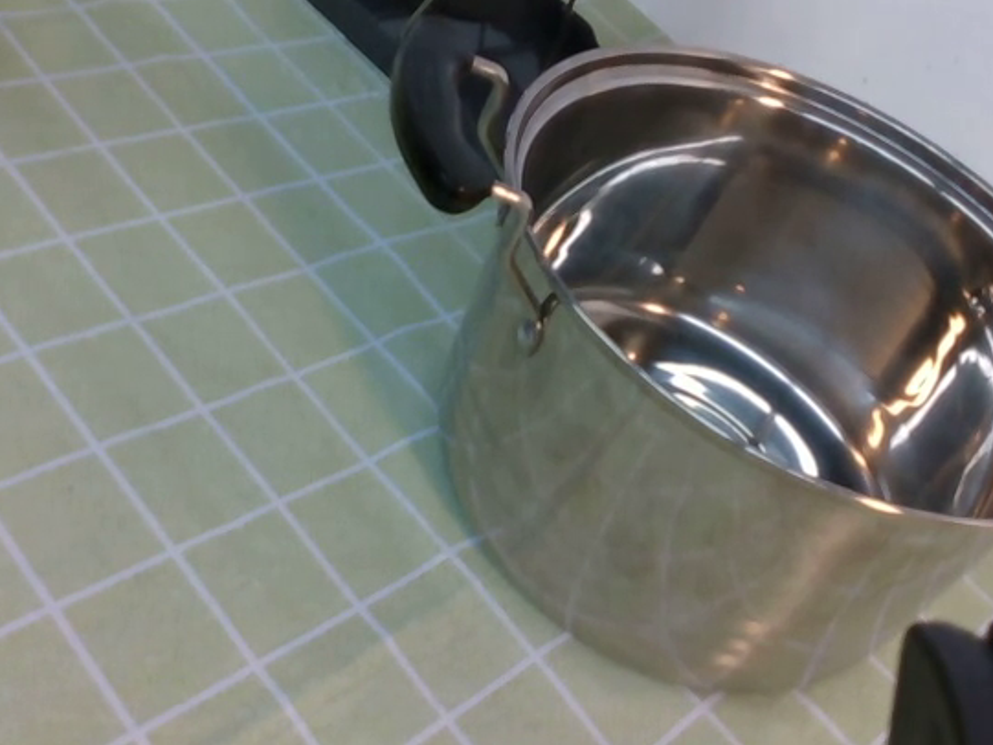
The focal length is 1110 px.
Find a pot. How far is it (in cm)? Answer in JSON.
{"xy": [779, 367], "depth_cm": 51.5}
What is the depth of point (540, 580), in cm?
38.7
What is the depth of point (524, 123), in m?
0.361
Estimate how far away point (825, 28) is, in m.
0.676
